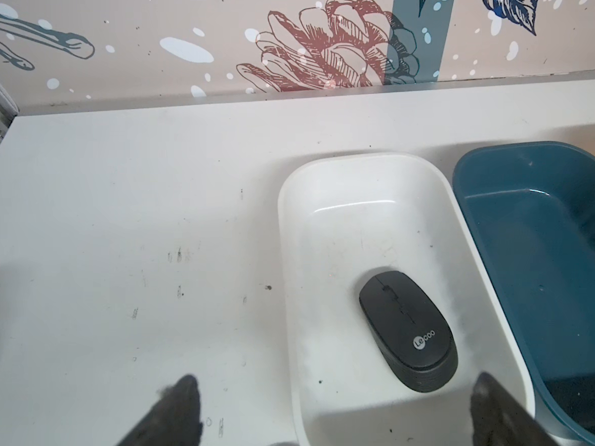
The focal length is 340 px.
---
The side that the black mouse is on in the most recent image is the right.
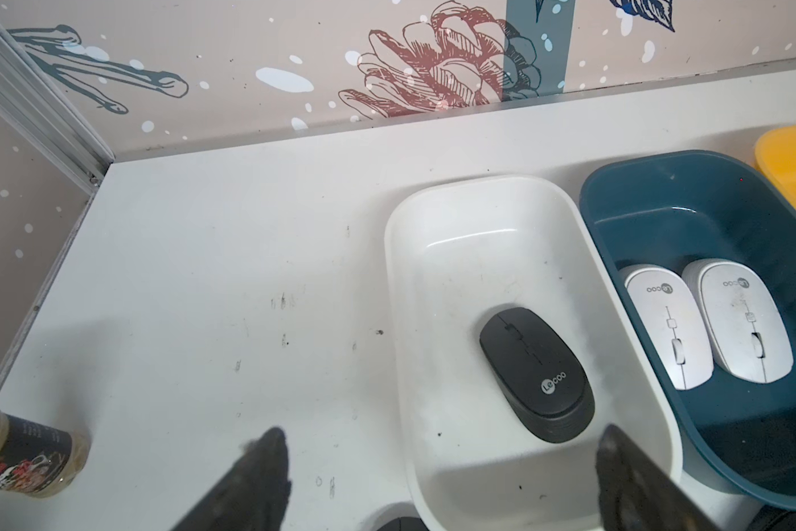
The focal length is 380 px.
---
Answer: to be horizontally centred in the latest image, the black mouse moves left.
